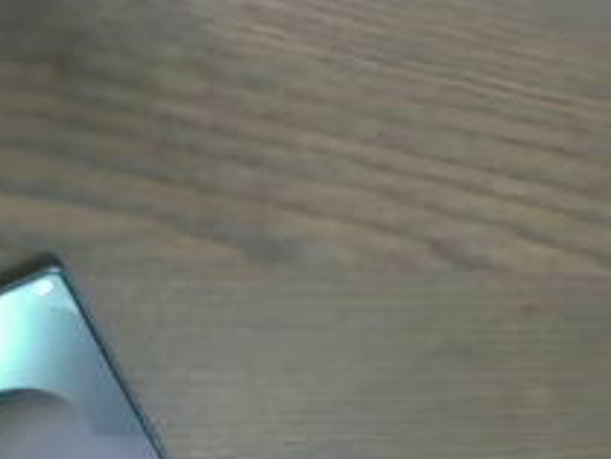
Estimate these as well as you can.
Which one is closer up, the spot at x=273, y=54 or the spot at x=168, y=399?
the spot at x=168, y=399
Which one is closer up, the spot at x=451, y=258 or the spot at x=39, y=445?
the spot at x=39, y=445
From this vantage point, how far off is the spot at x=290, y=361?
approximately 36.3 centimeters
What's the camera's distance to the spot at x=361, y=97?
approximately 40.6 centimeters
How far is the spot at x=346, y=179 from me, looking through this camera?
approximately 39.2 centimeters
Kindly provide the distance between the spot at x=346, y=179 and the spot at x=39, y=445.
approximately 15.3 centimeters
